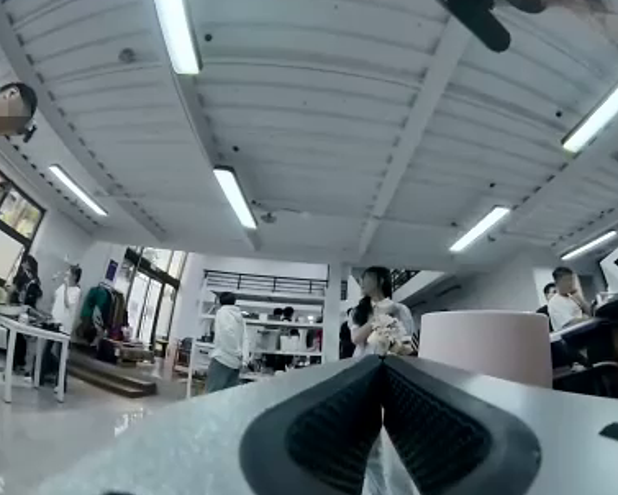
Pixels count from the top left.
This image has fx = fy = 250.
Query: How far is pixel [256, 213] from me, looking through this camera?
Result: Approximately 3.67 metres
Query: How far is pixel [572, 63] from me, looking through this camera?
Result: Approximately 0.91 metres
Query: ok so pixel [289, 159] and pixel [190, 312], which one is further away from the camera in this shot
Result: Pixel [190, 312]
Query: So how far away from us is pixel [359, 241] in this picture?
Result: Approximately 4.19 metres
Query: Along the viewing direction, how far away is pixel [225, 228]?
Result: Approximately 4.20 metres
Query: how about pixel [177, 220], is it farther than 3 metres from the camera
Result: Yep
